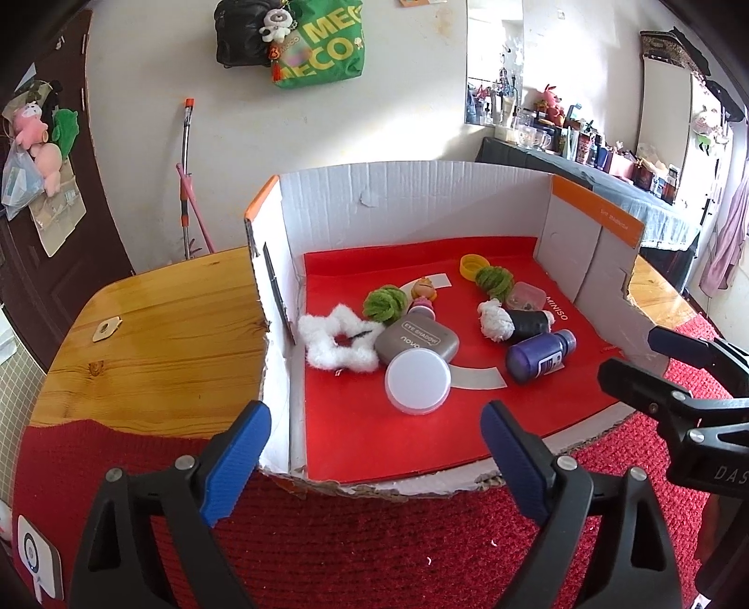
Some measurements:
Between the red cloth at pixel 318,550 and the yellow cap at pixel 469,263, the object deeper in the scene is the yellow cap.
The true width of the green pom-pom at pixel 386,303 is 2.9 centimeters.
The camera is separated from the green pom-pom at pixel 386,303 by 21.1 centimeters.
